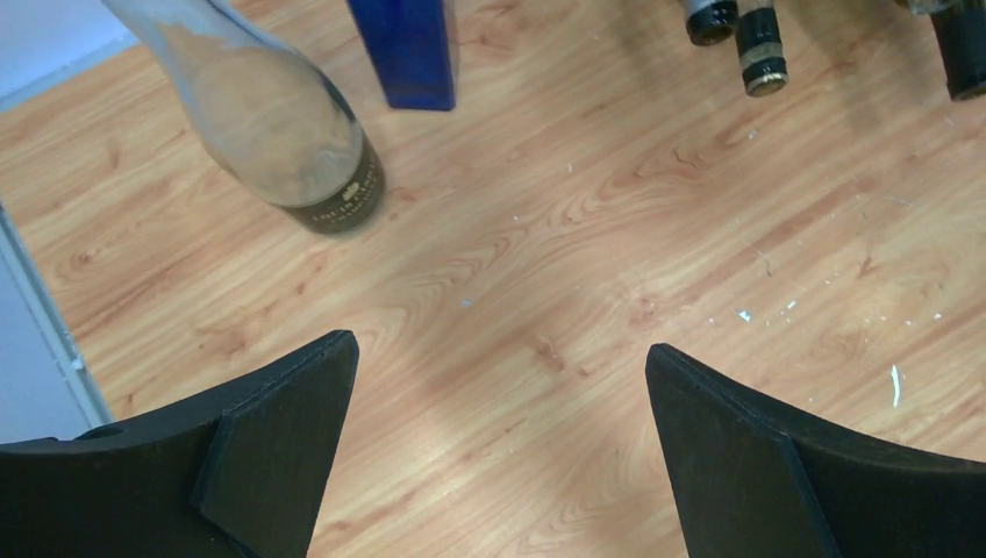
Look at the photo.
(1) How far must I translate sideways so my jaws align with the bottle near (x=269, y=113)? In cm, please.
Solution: 12 centimeters to the left
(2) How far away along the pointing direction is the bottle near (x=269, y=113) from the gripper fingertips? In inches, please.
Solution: approximately 5 inches
